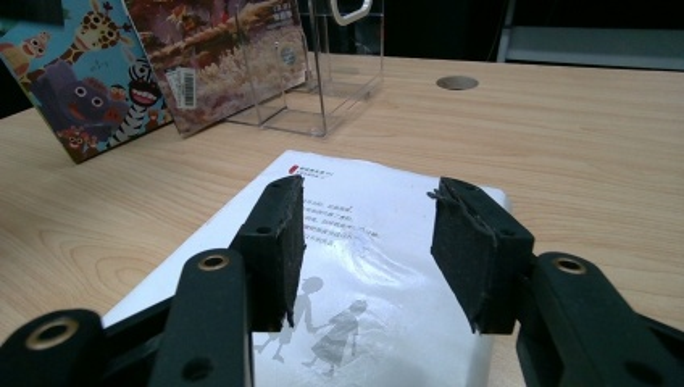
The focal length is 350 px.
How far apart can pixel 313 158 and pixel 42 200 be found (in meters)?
0.25

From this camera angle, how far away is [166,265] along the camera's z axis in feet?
0.56

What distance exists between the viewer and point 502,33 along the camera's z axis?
159.3 cm

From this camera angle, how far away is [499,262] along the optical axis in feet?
0.23

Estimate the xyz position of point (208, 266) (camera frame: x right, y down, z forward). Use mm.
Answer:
(-27, 15, 71)

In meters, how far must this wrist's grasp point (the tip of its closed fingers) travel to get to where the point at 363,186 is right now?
0.09

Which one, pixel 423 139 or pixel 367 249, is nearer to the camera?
pixel 367 249

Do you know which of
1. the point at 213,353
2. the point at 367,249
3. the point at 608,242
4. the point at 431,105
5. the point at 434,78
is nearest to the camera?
the point at 213,353

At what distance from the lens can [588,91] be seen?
37.6 centimetres

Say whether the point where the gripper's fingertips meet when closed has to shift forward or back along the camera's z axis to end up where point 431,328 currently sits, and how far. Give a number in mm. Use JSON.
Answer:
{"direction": "forward", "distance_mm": 19}

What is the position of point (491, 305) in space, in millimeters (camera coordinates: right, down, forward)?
(32, 24, 74)

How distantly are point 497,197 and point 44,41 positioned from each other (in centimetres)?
39.0

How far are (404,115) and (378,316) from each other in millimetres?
272

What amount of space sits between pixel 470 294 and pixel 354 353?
0.204ft

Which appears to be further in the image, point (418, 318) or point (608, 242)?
point (608, 242)

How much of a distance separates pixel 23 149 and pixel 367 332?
0.46m

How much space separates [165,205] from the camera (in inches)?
10.99

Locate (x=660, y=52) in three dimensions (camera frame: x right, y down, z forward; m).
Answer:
(1.298, -0.572, 1.417)

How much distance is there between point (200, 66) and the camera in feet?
1.19

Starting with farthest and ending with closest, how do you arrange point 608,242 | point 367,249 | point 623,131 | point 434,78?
point 434,78, point 623,131, point 608,242, point 367,249

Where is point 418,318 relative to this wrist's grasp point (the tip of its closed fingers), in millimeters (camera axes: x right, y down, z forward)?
(21, 42, 23)

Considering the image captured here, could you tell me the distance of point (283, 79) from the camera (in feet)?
1.43

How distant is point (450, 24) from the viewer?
1.49m

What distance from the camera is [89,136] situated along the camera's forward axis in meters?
0.35

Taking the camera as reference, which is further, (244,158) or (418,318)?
(244,158)

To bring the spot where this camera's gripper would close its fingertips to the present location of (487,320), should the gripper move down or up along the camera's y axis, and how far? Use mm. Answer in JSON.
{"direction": "down", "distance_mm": 21}

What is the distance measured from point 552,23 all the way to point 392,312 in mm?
1898
